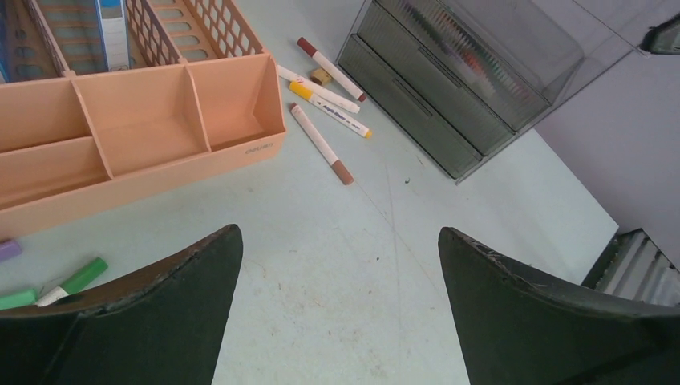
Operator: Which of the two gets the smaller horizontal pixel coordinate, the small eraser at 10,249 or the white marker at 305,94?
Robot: The small eraser.
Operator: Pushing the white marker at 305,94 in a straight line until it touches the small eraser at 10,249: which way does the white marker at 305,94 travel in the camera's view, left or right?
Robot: Left.
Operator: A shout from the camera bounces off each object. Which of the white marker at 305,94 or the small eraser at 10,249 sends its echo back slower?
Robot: The white marker.
